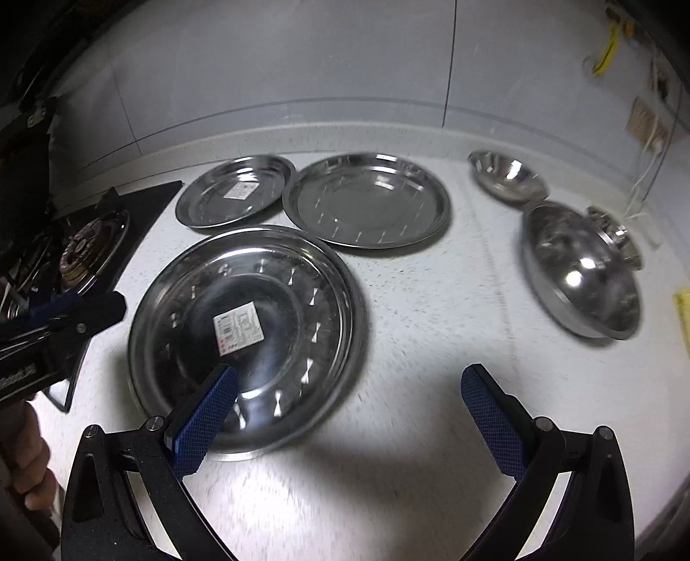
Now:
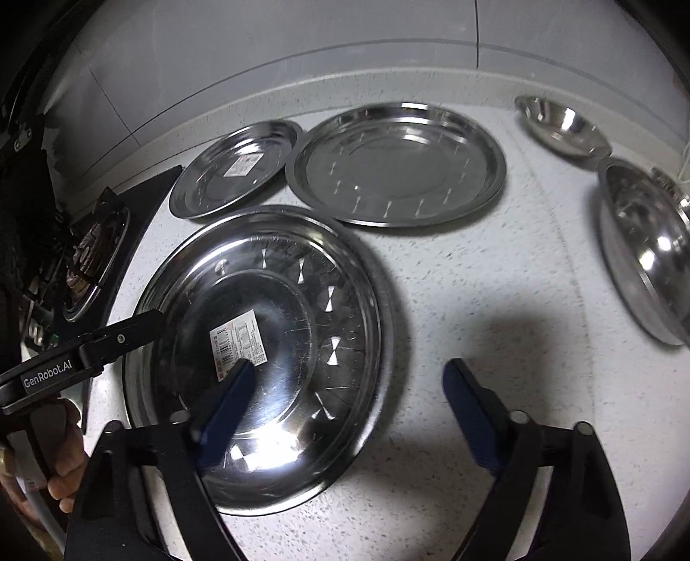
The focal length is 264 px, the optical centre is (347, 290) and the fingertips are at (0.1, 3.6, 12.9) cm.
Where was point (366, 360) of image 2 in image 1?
[340, 338]
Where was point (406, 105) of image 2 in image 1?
[380, 156]
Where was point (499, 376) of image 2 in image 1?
[437, 353]
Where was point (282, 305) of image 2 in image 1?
[276, 299]
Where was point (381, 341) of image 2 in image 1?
[352, 326]
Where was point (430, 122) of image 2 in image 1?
[397, 172]
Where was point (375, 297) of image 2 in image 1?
[349, 296]
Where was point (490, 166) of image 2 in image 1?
[439, 209]
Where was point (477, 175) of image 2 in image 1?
[428, 215]
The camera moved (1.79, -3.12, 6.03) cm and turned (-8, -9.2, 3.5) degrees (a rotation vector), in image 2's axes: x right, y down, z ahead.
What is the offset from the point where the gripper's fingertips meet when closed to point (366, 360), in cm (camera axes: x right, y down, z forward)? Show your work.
In image 1: (340, 338)
Lens distortion: small
With the camera's turn undone = (340, 338) rotated by (8, 9.2, -3.5) degrees = (384, 300)
Parallax in y = 300 - 360 = -60 px
Pixels from centre = 300 - 290 = 10 px
Depth = (focal length × move down - pixels from centre × move ahead) / parallax = (264 × (-3.12) - 10 × 6.03) / (-60) = (-823.68 - 60.3) / (-60) = -883.98 / (-60) = 14.7 cm
Right of the camera = (x - centre x) × depth / focal length = (366 - 347) × 14.7 / 264 = 1.1 cm
Down from the camera = (y - centre y) × depth / focal length = (360 - 290) × 14.7 / 264 = 3.9 cm
From the fingertips = (right, down, depth) - fingertips = (1.1, 3.9, 14.7) - (0.1, 3.6, 12.9) = (1.0, 0.3, 1.8) cm
Is that point where the fingertips would close? no
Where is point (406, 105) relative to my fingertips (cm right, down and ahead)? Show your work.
In image 1: (380, 156)
Lens distortion: too large to triangulate
Depth ≈ 23.3 cm
Right of the camera ≈ 6.5 cm
Down from the camera ≈ -20.4 cm
From the fingertips = (right, down, depth) - fingertips = (6.5, -20.4, 23.3) - (0.1, 3.6, 12.9) = (6.4, -24.0, 10.4) cm
Is that point where the fingertips would close? no
